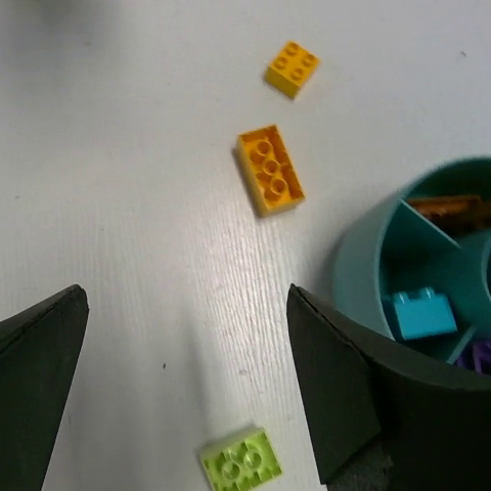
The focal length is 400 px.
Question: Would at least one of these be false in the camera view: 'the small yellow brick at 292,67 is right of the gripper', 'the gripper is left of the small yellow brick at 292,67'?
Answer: No.

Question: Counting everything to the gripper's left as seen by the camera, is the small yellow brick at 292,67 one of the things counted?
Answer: No.

